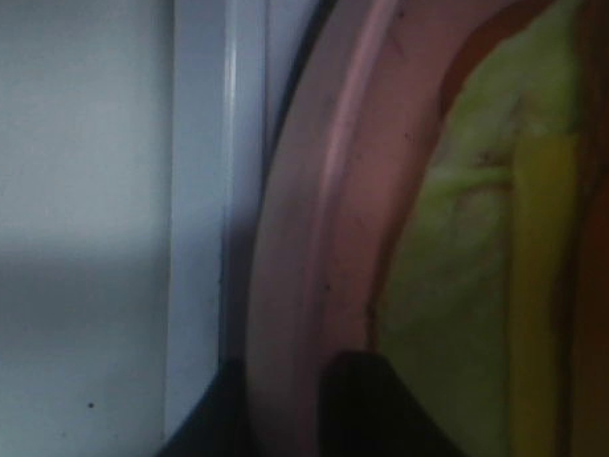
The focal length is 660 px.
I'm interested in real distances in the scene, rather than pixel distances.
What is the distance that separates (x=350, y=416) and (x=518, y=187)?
0.175 ft

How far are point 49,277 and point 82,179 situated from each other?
0.023 metres

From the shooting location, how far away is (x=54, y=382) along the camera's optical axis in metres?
0.151

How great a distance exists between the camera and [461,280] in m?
0.126

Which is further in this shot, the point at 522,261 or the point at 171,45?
the point at 171,45

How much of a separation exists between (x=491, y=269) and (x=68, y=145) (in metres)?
0.095

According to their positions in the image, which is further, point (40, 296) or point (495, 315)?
point (40, 296)

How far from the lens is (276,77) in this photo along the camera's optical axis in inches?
5.10

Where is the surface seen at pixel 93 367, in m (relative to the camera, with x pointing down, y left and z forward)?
(0.033, 0.050, 0.156)

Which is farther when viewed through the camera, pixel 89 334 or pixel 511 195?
pixel 89 334

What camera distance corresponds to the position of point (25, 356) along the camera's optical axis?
0.148 metres

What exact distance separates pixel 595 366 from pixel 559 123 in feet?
0.148

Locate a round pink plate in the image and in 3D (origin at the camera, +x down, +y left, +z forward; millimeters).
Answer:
(298, 273), at (6, 1, 94)

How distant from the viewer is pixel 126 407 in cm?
16.0

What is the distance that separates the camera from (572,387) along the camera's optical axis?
123mm

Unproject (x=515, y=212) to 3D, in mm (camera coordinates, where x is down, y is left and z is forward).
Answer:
(-3, -39, 124)

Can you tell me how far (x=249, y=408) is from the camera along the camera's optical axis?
0.100 m

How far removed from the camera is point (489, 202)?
0.125 meters
